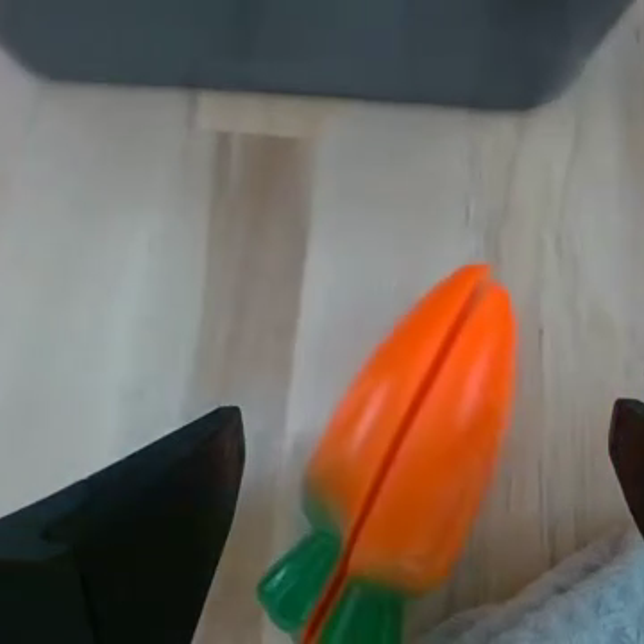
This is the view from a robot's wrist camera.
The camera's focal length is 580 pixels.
Operator: how far is the orange carrot @ column 408, row 446 away from the gripper tips
Robot: 0.4 inches
